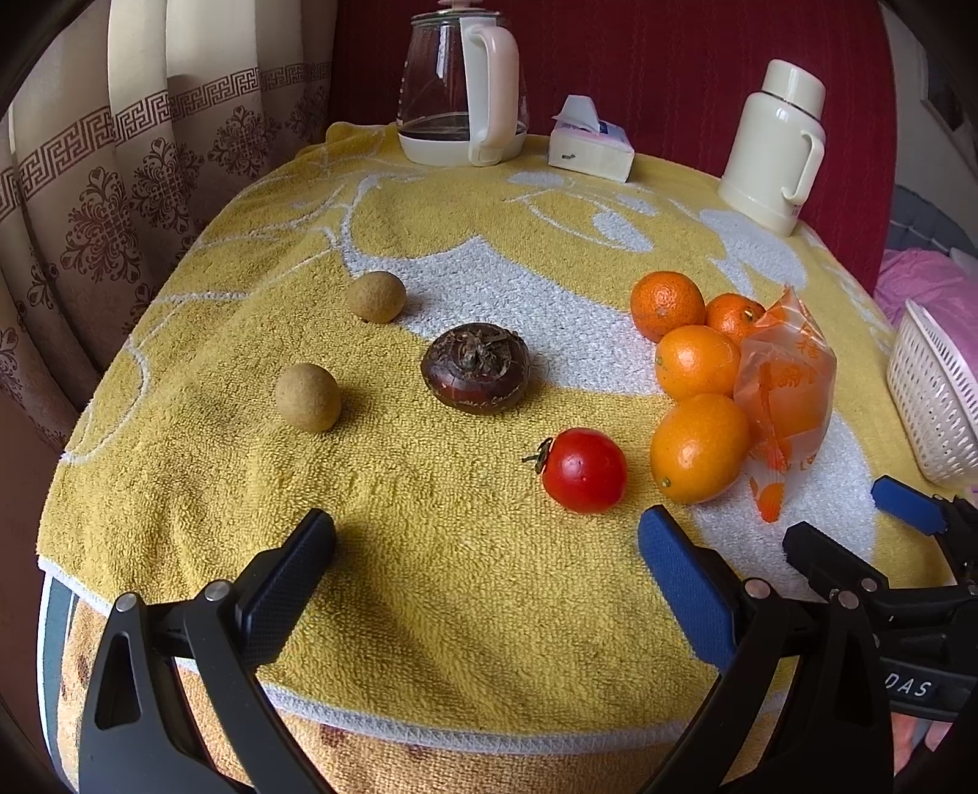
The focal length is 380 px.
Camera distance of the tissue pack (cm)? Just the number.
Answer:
32.0
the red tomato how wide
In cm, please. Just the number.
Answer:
2.7
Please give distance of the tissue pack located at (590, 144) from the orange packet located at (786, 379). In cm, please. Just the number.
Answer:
34.6
